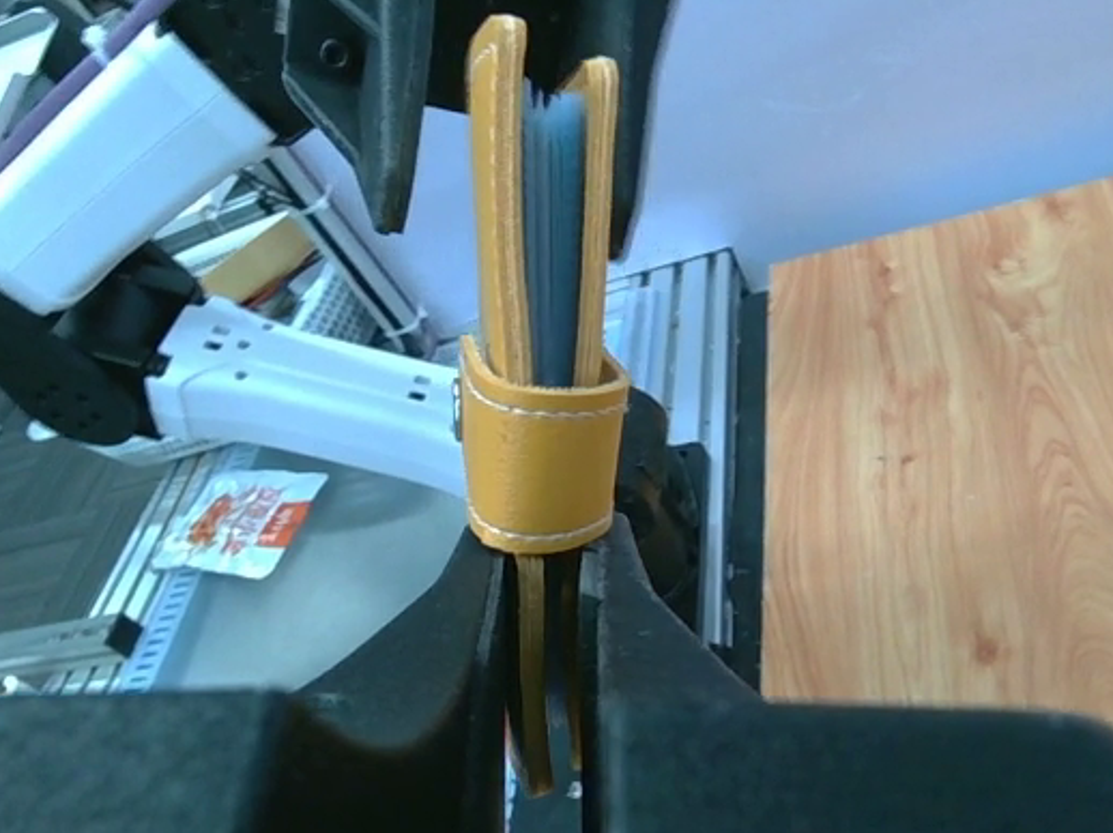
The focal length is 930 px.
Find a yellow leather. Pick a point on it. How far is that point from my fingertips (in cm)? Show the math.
Where the fingertips would meet: pixel (560, 537), depth ≈ 14.9 cm
Yellow leather: pixel (540, 432), depth ≈ 11.7 cm
Ahead = object depth - fingertip depth = 11.7 - 14.9 = -3.2 cm
Right of the fingertips ≈ -0.1 cm
Down from the fingertips ≈ -1.7 cm
Straight-line distance = √(ahead² + right² + down²) = √((-3.2)² + (-0.1)² + (-1.7)²) = 3.6 cm
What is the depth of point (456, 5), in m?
0.197
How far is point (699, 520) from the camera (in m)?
0.574
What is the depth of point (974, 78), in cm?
62.1
